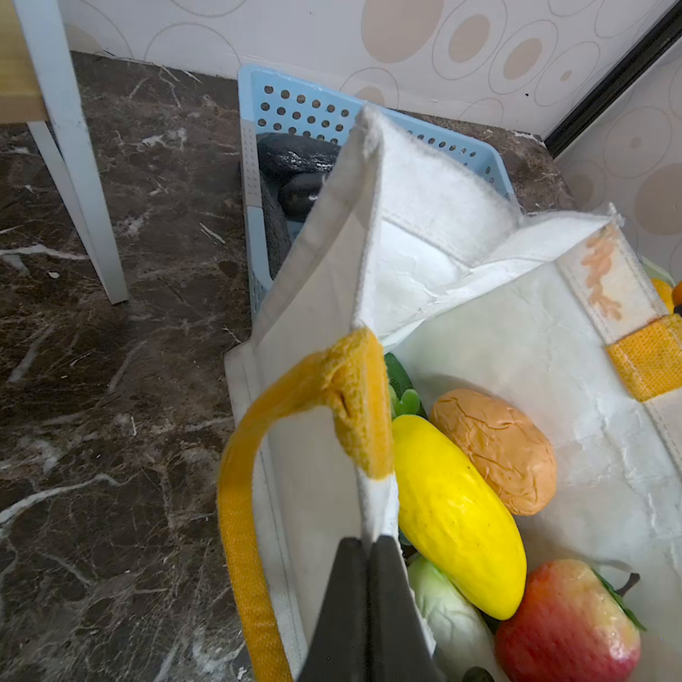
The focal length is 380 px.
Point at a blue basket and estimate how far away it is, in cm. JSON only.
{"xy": [285, 103], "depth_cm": 36.3}
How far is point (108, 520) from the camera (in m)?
0.237
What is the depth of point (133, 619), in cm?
22.5
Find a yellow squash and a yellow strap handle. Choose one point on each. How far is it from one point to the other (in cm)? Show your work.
Yellow squash: pixel (458, 527), depth: about 20.1 cm
Yellow strap handle: pixel (341, 377), depth: about 9.1 cm
Difference across the image: about 10.0 cm
Depth difference = 20.1 - 9.1 = 11.0 cm
Total distance = sqrt(difference across the image^2 + depth difference^2) = sqrt(10.0^2 + 11.0^2) = 14.9 cm
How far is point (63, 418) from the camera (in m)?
0.246
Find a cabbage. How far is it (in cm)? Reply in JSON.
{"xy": [462, 635], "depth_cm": 21.6}
